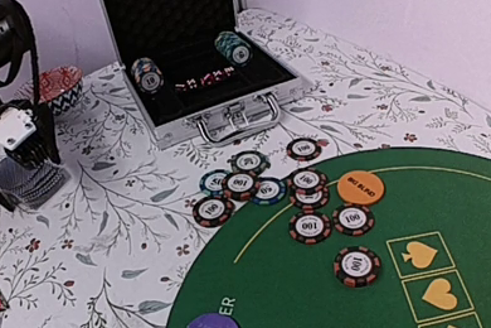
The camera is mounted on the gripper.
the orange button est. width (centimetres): 4.8
